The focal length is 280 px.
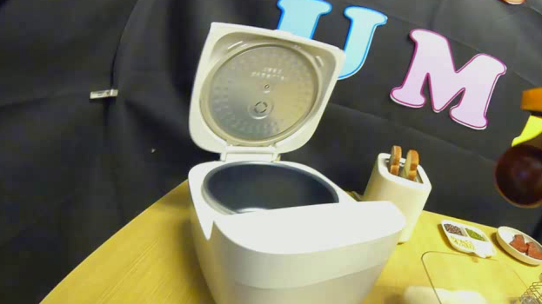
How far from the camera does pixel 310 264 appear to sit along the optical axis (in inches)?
8.77

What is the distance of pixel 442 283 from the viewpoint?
408mm

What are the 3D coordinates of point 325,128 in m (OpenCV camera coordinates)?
(0.160, -0.081, 0.822)

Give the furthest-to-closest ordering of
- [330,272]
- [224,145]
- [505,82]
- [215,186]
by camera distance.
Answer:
[505,82]
[224,145]
[215,186]
[330,272]

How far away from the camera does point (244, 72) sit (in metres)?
0.429

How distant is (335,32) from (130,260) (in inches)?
32.22

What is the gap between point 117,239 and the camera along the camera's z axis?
44.7cm

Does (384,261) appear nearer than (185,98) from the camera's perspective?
Yes

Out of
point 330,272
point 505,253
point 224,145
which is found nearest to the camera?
point 330,272

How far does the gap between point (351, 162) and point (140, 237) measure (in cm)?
63.4

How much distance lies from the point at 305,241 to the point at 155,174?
33.01 inches

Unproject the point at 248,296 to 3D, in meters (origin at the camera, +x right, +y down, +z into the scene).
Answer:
(-0.028, 0.154, 0.233)

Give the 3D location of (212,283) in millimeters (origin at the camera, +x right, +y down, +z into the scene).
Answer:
(-77, 173, 295)

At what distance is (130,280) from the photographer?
0.354 m

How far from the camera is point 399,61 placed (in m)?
0.735

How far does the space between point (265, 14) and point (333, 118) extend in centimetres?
44.0

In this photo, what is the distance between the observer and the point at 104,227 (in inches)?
33.15

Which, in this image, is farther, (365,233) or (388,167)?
(388,167)

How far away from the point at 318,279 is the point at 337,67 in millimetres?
393

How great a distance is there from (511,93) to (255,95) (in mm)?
804

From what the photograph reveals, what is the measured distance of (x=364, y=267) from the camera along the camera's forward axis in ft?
0.860

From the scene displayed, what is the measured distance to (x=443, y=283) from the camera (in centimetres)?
40.9

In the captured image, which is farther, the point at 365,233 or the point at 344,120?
the point at 344,120
